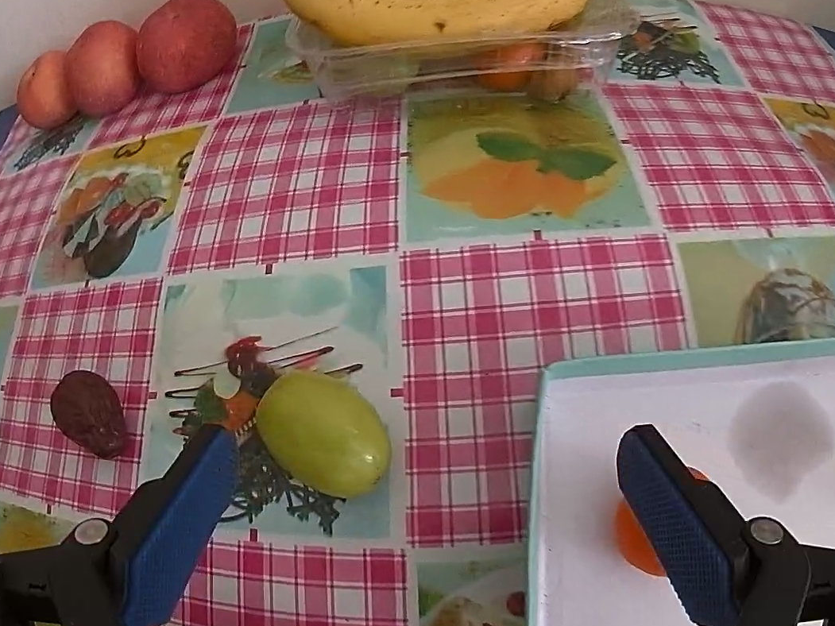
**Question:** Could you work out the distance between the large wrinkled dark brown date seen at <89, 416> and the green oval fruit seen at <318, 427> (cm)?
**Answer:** 11.1

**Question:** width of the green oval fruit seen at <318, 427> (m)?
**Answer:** 0.048

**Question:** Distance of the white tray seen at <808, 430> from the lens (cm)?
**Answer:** 15.4

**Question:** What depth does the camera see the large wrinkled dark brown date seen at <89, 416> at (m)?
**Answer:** 0.168

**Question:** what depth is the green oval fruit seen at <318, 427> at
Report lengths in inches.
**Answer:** 5.9

